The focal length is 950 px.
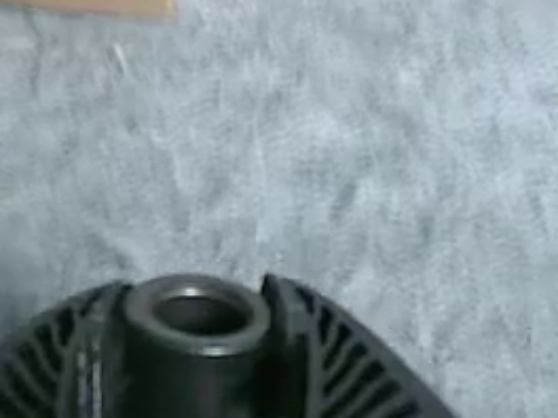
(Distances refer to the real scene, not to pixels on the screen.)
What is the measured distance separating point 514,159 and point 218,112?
71 mm

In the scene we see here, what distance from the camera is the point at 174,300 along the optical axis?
0.127 metres

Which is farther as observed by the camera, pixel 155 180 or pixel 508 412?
pixel 155 180

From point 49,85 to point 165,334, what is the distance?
0.128 m

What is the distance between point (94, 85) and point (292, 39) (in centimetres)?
5.2

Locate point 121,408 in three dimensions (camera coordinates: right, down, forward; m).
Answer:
(-0.020, 0.025, 0.120)

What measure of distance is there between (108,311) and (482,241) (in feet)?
0.376

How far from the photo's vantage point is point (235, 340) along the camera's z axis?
117 mm

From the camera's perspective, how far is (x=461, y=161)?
22.5 cm

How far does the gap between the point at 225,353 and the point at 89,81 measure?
130 mm

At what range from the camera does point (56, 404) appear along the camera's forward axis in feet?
0.334

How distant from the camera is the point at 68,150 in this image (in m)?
0.217

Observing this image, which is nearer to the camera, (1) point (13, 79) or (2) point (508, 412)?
(2) point (508, 412)

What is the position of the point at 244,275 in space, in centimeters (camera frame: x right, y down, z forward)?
(-0.7, 1.4, 20.5)

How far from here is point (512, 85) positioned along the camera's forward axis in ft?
0.780

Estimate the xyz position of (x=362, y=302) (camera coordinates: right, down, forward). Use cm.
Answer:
(1.8, 2.0, 20.4)

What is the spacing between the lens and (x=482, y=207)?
0.718ft

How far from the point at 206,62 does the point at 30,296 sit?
0.073m

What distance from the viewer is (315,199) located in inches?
8.51

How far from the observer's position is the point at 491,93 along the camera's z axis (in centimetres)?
23.6
